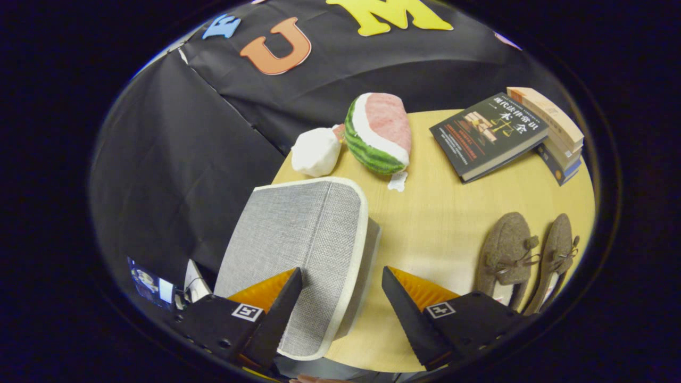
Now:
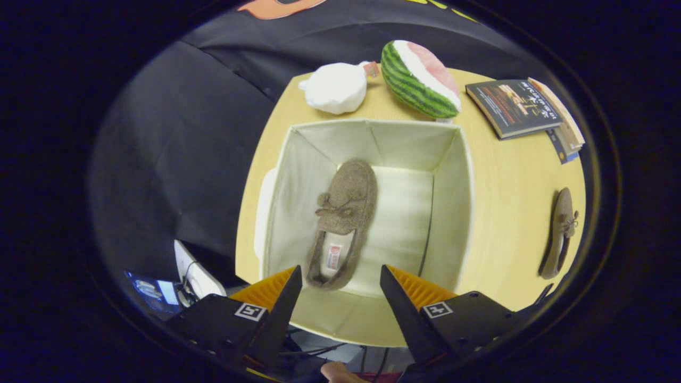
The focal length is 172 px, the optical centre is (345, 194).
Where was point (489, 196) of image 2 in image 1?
[441, 247]
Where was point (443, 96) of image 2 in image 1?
[383, 151]
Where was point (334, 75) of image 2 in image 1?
[307, 143]
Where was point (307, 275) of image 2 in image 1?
hidden
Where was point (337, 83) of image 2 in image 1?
[308, 150]
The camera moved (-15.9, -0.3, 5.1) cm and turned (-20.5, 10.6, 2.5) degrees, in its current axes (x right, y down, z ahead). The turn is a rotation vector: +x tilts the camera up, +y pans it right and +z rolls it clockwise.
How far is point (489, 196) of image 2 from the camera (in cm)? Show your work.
In image 1: (441, 247)
Lens distortion: too large to triangulate
Depth ≈ 23.7 cm
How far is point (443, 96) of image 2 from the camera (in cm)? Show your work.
In image 1: (383, 151)
Lens distortion: too large to triangulate
Depth ≈ 20.7 cm
